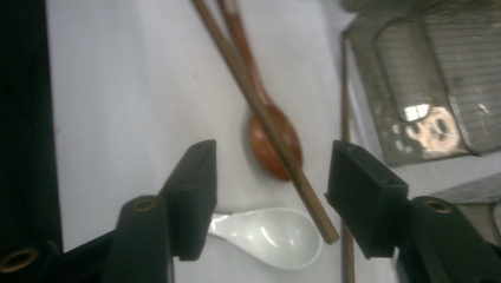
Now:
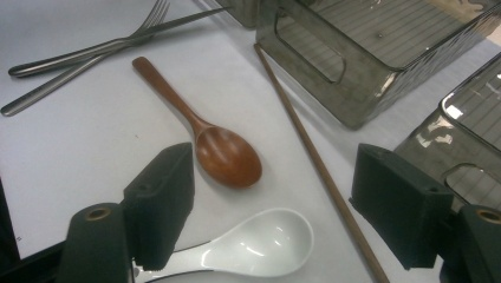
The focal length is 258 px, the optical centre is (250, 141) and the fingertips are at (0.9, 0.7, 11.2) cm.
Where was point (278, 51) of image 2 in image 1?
[364, 50]
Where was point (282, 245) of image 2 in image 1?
[294, 246]
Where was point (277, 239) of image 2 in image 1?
[292, 239]
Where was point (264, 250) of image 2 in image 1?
[278, 242]
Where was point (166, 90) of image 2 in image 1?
[240, 40]
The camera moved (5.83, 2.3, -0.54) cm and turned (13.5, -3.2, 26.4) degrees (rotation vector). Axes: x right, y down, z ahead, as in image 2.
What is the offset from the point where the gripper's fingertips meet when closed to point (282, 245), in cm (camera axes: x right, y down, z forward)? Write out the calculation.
In image 1: (294, 246)
Lens distortion: small
Corrected for the turn = (294, 246) rotated by (-13.5, 3.2, -26.4) degrees = (378, 286)
Shift in x = 378 - 282 = 96 px
Pixels from centre = 378 - 250 = 128 px
Depth = (focal length * move right - pixels from centre * move ahead) / shift = (258 * 5.83 - 128 * (-0.54)) / 96 = (1504.14 - (-69.12)) / 96 = 1573.26 / 96 = 16.4 cm
Right of the camera = (x - centre x) * depth / focal length = (282 - 250) * 16.4 / 258 = 2.0 cm
Down from the camera = (y - centre y) * depth / focal length = (245 - 141) * 16.4 / 258 = 6.6 cm
From the fingertips = (right, down, depth) - fingertips = (2.0, 6.6, 16.4) - (0.9, 0.7, 11.2) = (1.1, 5.9, 5.2) cm
If I closed now, would that point be between the fingertips? no
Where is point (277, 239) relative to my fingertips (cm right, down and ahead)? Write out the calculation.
In image 1: (292, 239)
Lens distortion: small
Corrected for the turn = (292, 239) rotated by (-13.5, 3.2, -26.4) degrees = (372, 279)
Shift in x = 372 - 277 = 95 px
Pixels from centre = 372 - 250 = 122 px
Depth = (focal length * move right - pixels from centre * move ahead) / shift = (258 * 5.83 - 122 * (-0.54)) / 95 = (1504.14 - (-65.88)) / 95 = 1570.02 / 95 = 16.5 cm
Right of the camera = (x - centre x) * depth / focal length = (277 - 250) * 16.5 / 258 = 1.7 cm
Down from the camera = (y - centre y) * depth / focal length = (239 - 141) * 16.5 / 258 = 6.3 cm
From the fingertips = (right, down, depth) - fingertips = (1.7, 6.3, 16.5) - (0.9, 0.7, 11.2) = (0.8, 5.6, 5.3) cm
If I closed now, would that point be between the fingertips? no
